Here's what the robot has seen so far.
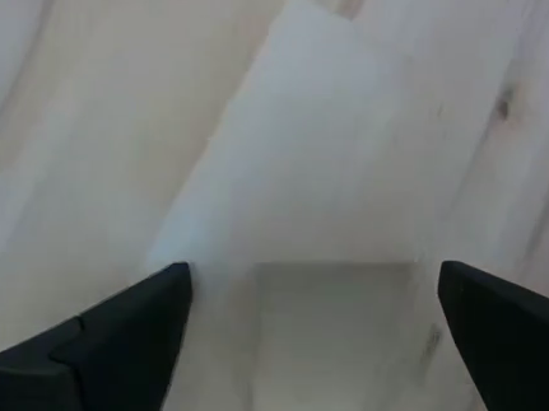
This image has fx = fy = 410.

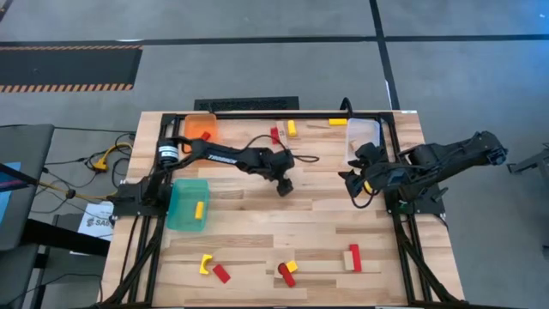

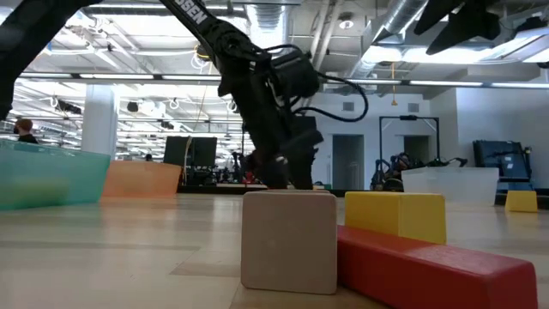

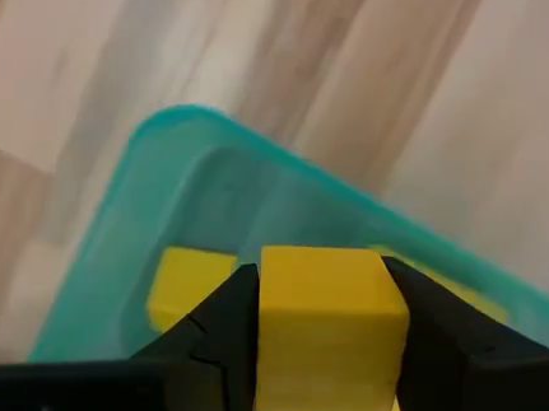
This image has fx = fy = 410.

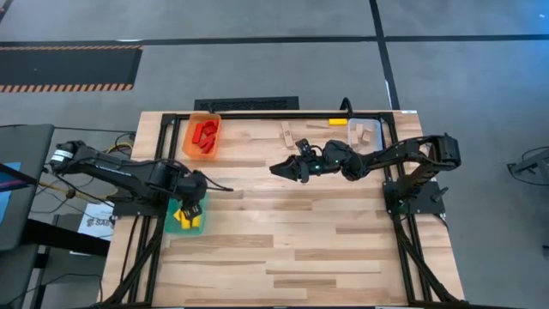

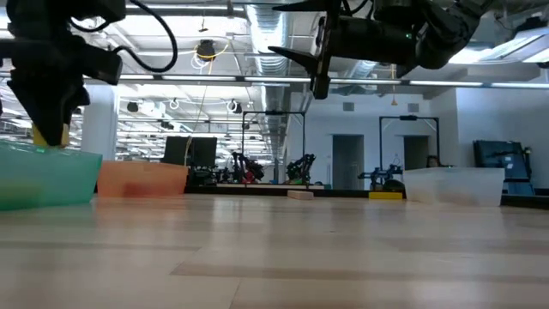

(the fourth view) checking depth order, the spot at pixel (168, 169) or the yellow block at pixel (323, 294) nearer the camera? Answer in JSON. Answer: {"estimate": "yellow block at pixel (323, 294)"}
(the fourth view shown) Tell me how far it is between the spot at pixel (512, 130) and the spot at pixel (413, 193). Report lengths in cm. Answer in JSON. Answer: {"estimate_cm": 5.0}
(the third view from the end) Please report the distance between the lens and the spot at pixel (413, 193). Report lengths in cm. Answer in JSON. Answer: {"estimate_cm": 18.1}
